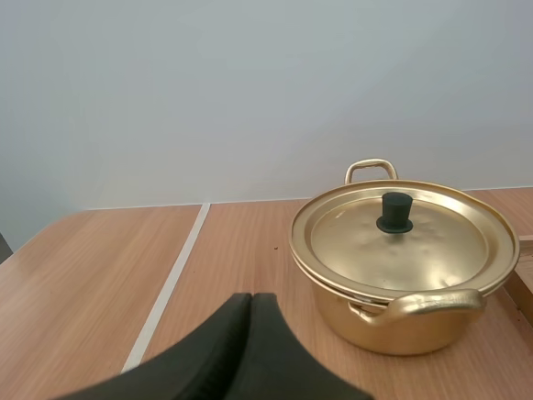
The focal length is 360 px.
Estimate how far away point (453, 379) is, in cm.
24.5
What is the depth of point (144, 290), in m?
0.353
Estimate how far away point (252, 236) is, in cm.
42.7
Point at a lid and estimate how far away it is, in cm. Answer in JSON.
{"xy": [382, 240], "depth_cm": 26.5}
